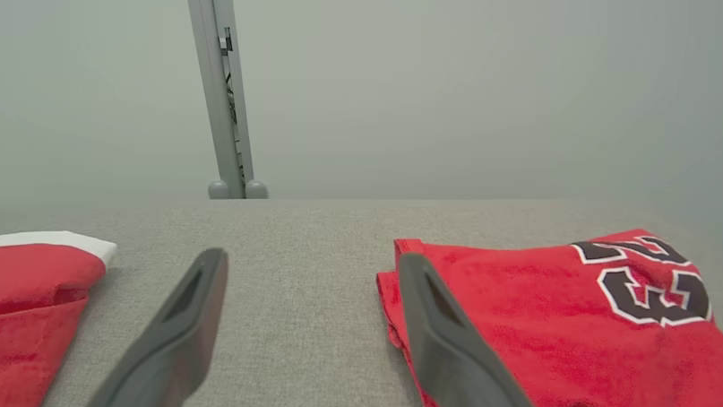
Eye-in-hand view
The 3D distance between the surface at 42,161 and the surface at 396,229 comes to 0.726 m.
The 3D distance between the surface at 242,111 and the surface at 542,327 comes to 0.602 m.
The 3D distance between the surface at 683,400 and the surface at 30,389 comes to 0.370 m.
